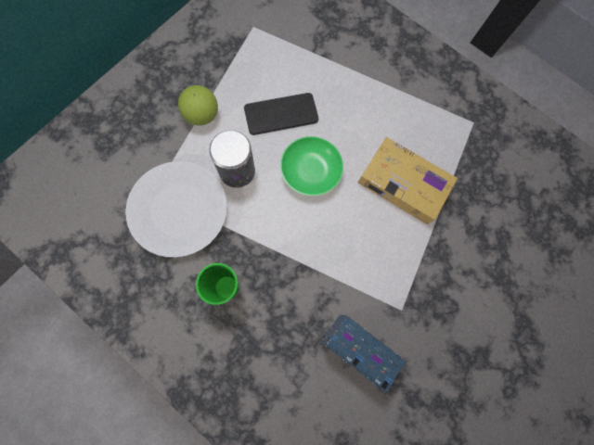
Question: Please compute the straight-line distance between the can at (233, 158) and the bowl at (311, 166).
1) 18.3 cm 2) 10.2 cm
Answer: 1

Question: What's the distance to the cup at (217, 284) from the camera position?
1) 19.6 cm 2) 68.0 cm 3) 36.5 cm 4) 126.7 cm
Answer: 2

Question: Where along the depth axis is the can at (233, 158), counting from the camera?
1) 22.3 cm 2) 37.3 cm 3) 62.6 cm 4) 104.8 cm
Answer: 3

